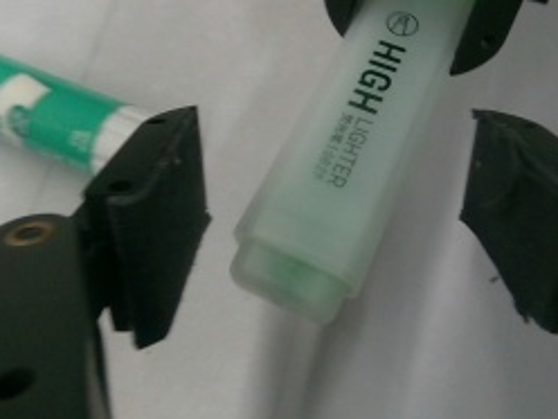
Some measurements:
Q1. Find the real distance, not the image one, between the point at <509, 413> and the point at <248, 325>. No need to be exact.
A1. About 7 cm

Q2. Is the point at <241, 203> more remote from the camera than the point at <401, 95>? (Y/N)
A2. Y

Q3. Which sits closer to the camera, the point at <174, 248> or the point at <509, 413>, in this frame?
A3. The point at <174, 248>

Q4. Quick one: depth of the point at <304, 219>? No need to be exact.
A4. About 9 cm

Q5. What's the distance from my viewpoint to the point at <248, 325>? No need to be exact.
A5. About 14 cm

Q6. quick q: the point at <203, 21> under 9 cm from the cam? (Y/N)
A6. N

